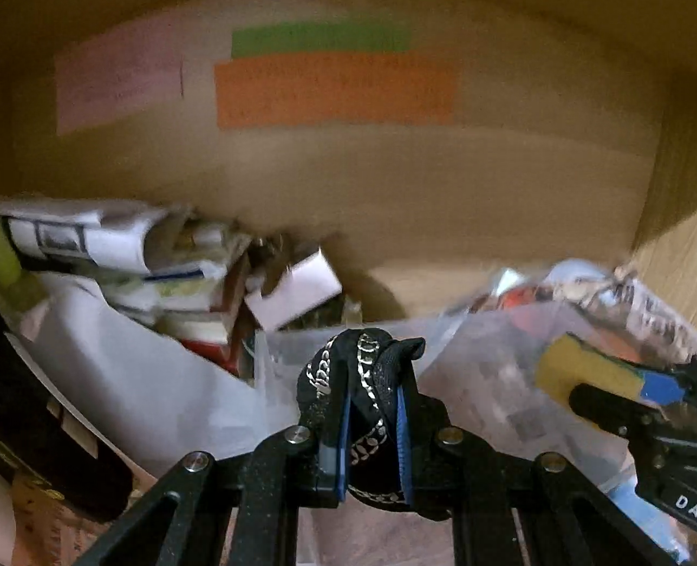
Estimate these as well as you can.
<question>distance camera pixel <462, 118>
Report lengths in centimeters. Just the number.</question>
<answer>26.1</answer>
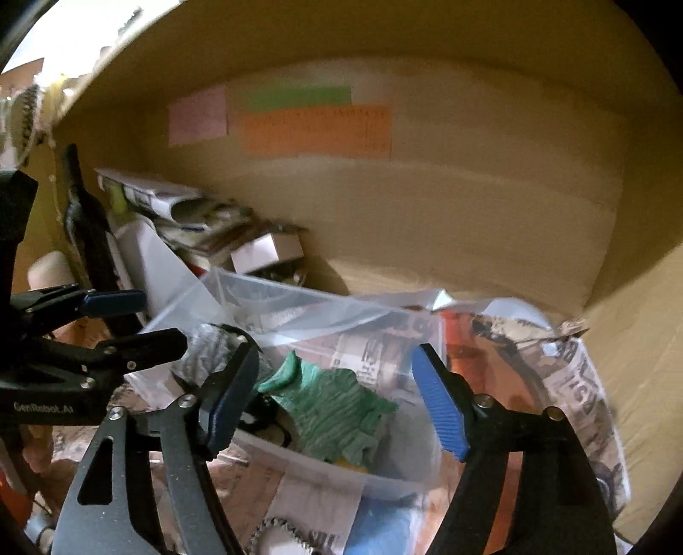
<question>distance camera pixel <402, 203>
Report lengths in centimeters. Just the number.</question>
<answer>29.8</answer>
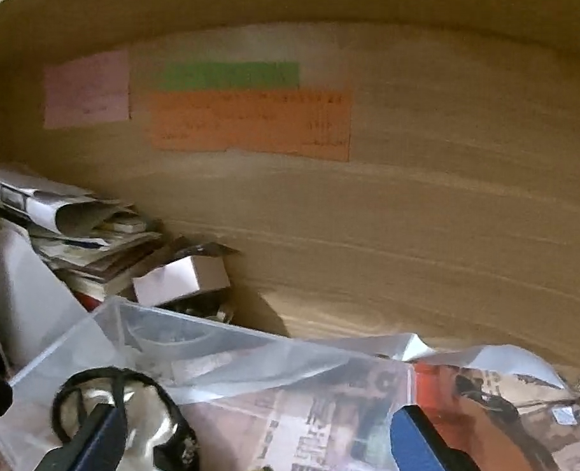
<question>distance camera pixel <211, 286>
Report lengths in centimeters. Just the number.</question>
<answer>37.2</answer>
